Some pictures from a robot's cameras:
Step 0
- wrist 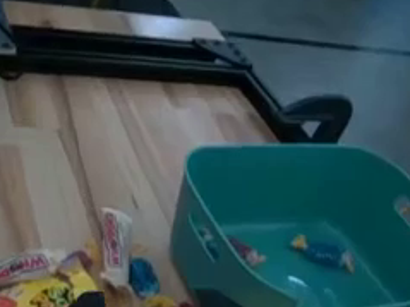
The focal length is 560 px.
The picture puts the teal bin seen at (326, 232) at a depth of 532 mm.
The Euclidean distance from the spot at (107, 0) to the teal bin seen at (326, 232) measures 2538 mm.
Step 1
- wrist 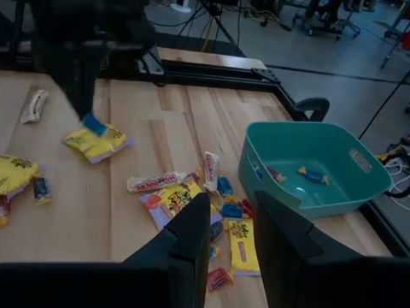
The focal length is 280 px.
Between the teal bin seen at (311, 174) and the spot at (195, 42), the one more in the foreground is the teal bin seen at (311, 174).
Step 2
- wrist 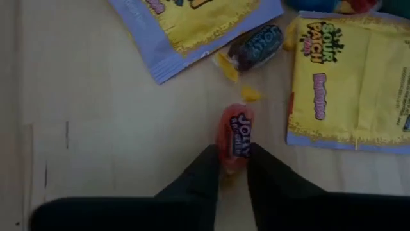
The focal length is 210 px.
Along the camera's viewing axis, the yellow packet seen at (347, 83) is 109 mm out.
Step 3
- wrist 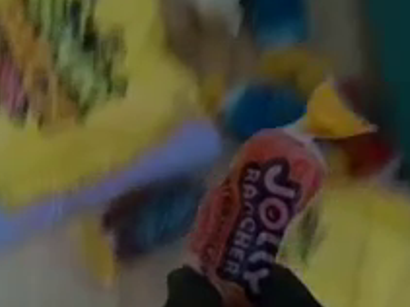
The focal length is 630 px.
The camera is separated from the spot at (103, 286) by 166 mm.
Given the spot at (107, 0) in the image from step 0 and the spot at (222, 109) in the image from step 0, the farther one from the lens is the spot at (107, 0) in the image from step 0.
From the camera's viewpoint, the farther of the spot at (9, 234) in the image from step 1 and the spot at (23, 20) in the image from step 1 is the spot at (9, 234) in the image from step 1.
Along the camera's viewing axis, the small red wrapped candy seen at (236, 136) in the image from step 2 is 95 mm out.
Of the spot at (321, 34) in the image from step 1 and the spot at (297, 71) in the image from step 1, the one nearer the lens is the spot at (297, 71) in the image from step 1.
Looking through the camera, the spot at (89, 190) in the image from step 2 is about 102 mm away.
